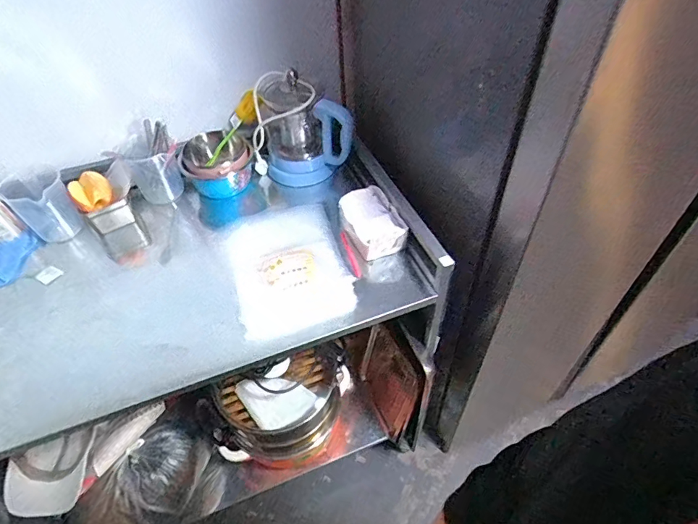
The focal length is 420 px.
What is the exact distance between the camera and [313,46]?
3.532 feet

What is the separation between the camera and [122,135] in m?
1.034

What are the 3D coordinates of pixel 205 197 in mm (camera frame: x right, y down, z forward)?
(-367, -166, 1082)

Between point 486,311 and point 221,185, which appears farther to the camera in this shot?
point 486,311

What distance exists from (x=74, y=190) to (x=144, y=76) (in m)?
0.323

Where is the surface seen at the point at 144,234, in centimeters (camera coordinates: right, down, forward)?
(-51.7, -7.0, 107.0)

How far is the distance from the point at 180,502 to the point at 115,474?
17.6cm

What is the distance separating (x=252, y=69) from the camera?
3.590 feet

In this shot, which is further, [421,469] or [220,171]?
[421,469]

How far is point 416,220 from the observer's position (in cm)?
84.7

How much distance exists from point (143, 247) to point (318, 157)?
19.53 inches

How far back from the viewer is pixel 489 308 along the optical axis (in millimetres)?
1183

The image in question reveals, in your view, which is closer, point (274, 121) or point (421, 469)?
point (274, 121)

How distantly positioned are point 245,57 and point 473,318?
932 millimetres

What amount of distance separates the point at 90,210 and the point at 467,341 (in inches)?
40.54

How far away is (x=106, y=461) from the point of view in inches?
41.91

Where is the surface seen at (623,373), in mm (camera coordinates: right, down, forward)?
(1090, 442, 1685)

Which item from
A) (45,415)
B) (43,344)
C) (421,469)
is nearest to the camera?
(45,415)

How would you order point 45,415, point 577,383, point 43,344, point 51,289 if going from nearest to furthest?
point 45,415 < point 43,344 < point 51,289 < point 577,383

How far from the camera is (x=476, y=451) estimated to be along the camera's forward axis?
145.6 centimetres

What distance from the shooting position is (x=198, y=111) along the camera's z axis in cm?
107.3

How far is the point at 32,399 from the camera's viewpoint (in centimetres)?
71.9

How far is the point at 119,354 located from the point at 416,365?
63.5 centimetres
